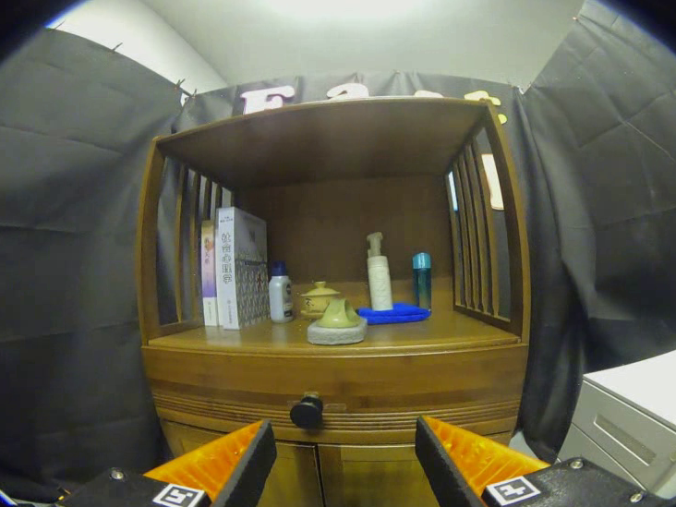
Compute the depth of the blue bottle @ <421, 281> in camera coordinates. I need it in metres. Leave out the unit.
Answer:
0.693
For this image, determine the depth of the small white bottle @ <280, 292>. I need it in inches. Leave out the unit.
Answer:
26.3
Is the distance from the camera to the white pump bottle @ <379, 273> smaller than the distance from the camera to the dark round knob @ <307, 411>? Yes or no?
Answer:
no
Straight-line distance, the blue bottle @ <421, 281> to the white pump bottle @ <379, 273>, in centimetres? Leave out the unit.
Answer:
10.6
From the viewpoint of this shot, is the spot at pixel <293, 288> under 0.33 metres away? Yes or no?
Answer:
no
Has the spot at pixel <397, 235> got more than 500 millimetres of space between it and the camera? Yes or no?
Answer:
yes
